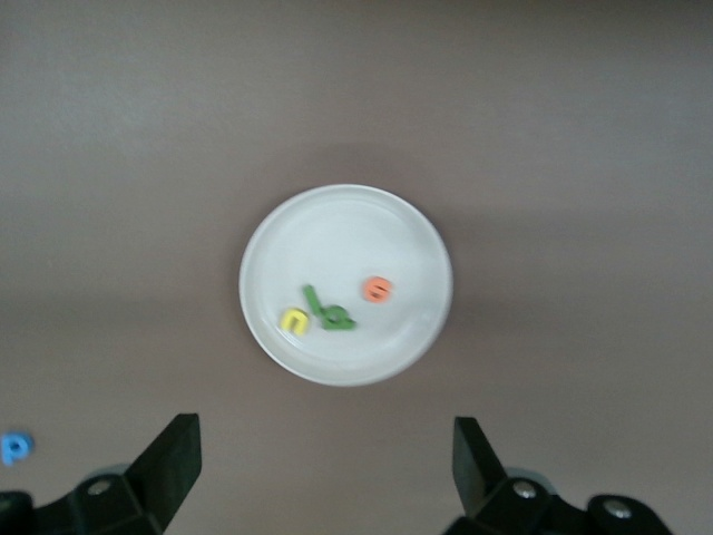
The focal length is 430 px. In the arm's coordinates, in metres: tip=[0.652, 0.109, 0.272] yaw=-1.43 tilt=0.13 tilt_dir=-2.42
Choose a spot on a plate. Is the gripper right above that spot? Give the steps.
Plate: pixel (348, 275)
Where the gripper would land: (326, 270)
Gap right in the image ≈ 0.021 m
Gap up in the image ≈ -0.006 m
Image right, in the arm's axes = (cos(yaw), sin(yaw)) = (cos(-1.43), sin(-1.43)) = (0.140, -0.990)
Image up, in the arm's axes = (-sin(yaw), cos(yaw)) = (0.990, 0.140)
Move = gap right * image right + gap up * image up = 0.021 * (0.140, -0.990) + (-0.006) * (0.990, 0.140) = (-0.003, -0.022) m
New position = tip + move = (0.652, 0.109) + (-0.003, -0.022) = (0.649, 0.087) m
Distance to move = sqrt((-0.003)^2 + (-0.022)^2) = 0.022 m
Lined up (within 0.02 m)? 0.022 >= 0.02, so no
